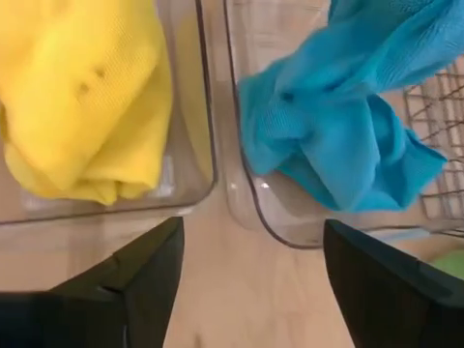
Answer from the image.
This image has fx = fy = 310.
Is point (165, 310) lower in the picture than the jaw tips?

yes

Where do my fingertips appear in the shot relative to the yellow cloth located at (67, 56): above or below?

below

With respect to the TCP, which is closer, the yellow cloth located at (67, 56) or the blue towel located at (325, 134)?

blue towel

